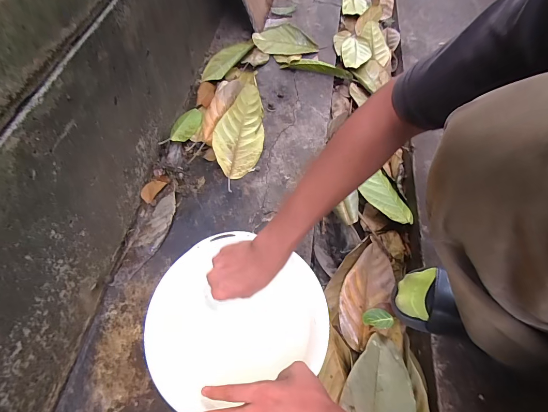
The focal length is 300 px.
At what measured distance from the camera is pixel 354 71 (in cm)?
84.9

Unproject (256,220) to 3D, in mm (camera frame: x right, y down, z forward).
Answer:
(-35, 29, 593)

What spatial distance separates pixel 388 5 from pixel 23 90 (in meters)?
1.135

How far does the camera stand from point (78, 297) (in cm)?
45.6

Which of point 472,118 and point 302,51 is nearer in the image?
point 472,118

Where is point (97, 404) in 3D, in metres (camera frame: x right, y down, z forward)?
(-0.257, 0.289, 0.434)

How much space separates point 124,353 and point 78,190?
0.860 feet

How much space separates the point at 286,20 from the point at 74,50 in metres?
0.734

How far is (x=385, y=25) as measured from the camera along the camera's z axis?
3.284ft

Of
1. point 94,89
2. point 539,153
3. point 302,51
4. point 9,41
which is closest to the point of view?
point 539,153

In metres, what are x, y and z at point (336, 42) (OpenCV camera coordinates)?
(0.186, -0.488, 0.892)

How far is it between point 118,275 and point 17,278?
187 mm

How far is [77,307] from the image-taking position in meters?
0.456

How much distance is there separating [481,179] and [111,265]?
557mm

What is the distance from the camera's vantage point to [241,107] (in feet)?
2.284

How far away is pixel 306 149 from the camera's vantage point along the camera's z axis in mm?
699

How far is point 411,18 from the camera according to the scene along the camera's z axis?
3.116ft

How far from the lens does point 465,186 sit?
0.189 metres

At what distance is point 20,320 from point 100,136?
266 millimetres

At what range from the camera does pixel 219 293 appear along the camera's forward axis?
1.340 feet

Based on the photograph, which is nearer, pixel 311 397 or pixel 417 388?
pixel 311 397

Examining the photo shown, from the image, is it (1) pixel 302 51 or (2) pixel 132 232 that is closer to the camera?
(2) pixel 132 232

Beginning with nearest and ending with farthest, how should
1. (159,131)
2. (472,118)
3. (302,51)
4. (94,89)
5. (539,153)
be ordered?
1. (539,153)
2. (472,118)
3. (94,89)
4. (159,131)
5. (302,51)
